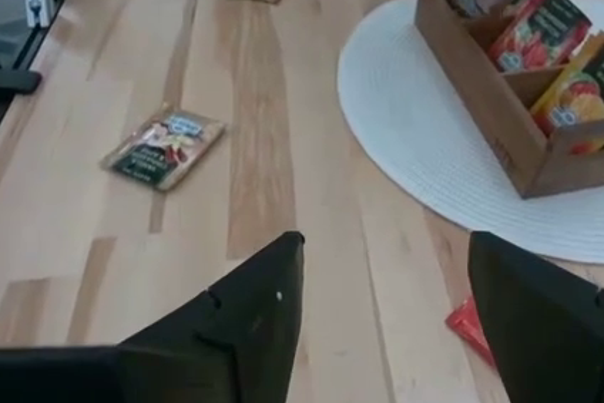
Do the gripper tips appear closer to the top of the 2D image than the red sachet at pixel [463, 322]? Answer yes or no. Yes.
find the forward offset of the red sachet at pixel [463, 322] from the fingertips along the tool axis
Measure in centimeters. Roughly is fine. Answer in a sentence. The forward offset of the red sachet at pixel [463, 322] from the gripper's fingertips along the tool axis is 12 cm.
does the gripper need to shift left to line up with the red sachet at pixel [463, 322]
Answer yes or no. No.
